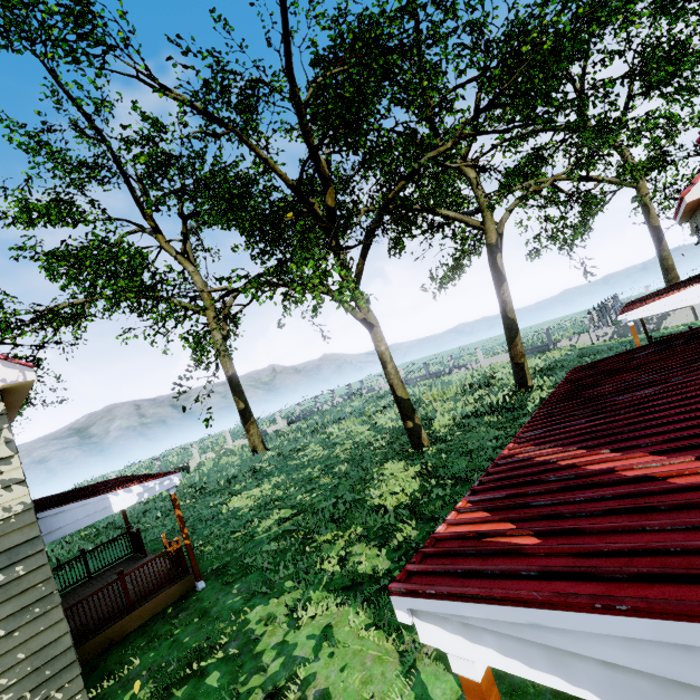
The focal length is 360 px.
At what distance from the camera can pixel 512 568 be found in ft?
5.89

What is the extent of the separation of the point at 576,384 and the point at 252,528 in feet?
38.0

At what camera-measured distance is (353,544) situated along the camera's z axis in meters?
9.27

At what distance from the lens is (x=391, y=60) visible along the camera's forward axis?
48.2 ft

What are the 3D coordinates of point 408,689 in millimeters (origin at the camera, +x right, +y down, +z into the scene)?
(806, 4723, 4941)

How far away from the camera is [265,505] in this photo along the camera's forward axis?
14975 millimetres

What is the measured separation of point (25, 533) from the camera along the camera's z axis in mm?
6172

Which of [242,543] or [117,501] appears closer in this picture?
[117,501]

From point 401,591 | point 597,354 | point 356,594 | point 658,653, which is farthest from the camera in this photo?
point 597,354

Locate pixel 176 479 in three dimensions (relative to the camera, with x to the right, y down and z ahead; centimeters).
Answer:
(-483, 363, 992)

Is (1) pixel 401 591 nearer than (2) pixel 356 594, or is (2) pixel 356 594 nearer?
(1) pixel 401 591

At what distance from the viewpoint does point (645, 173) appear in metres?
23.2

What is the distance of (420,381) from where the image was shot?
41.2 meters

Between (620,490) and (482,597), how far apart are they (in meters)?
1.06

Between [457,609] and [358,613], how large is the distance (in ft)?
20.3

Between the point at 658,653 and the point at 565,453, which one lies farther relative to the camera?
the point at 565,453

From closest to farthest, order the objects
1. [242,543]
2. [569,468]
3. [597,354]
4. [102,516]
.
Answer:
[569,468]
[102,516]
[242,543]
[597,354]

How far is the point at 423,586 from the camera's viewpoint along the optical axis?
1968 millimetres

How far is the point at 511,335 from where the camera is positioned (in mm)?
20096

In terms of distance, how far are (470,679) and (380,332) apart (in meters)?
14.9

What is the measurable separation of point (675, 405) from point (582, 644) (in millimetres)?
2352

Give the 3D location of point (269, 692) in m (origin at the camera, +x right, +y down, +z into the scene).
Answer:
(-1.27, 5.44, 5.62)

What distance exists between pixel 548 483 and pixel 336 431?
25.4 meters
